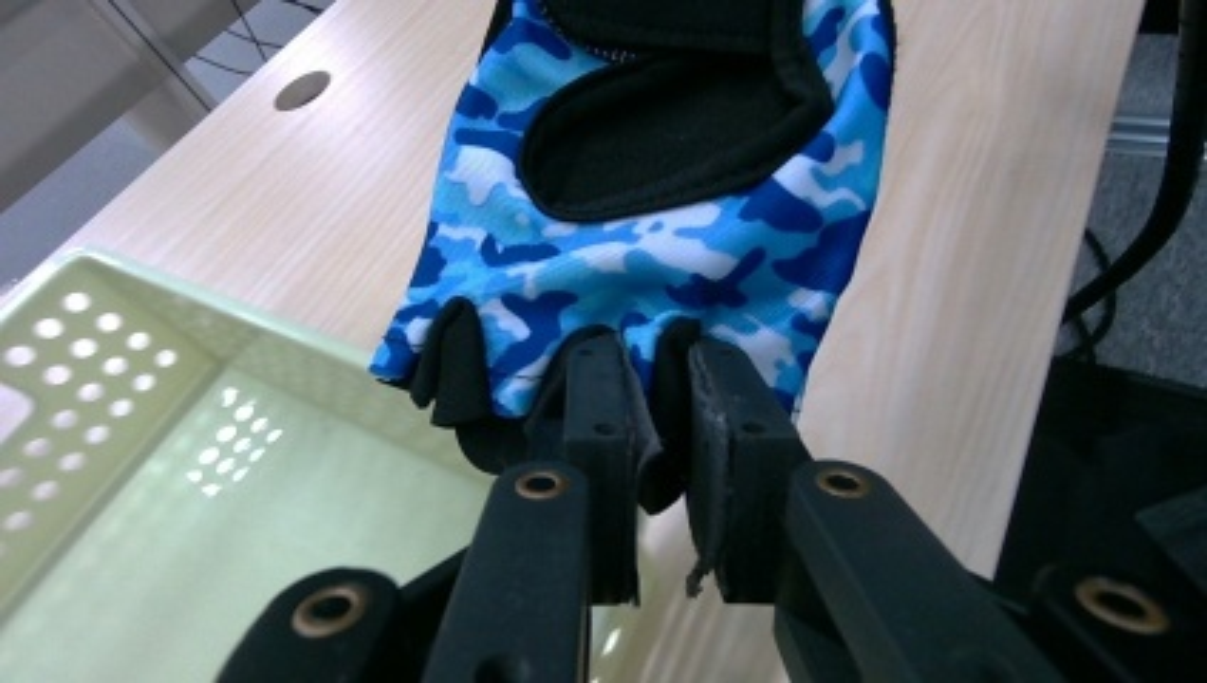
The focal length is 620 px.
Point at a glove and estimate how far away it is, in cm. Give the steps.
Pixel: (659, 175)
Edges: (443, 157), (840, 288)
Size in the image = sqrt((840 - 443)**2 + (288 - 157)**2) = 418 px
Real size ~ 7.1 cm
Depth = focal length * real size / size in the image = 620 * 7.1 / 418 = 10.5 cm
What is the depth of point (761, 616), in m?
0.195
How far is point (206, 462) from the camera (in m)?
0.290
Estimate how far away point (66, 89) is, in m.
1.078
